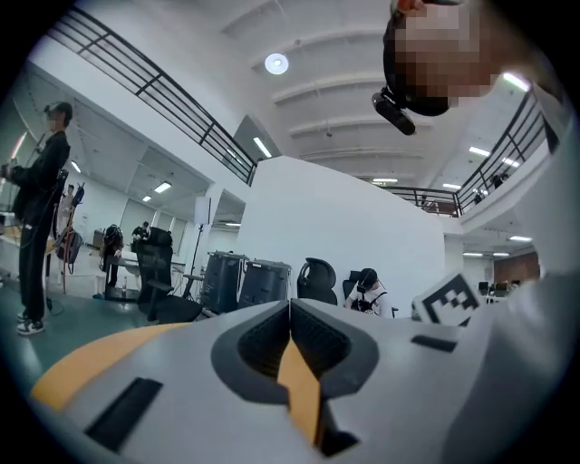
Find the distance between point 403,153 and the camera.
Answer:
5.250 m or so.
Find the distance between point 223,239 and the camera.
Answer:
6.653 m or so.
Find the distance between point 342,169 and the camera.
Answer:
7.714 m or so.
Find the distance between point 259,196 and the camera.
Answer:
3.391 m or so.
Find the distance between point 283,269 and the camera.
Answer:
1.880 m or so.
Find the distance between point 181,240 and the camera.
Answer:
5.861 m or so.
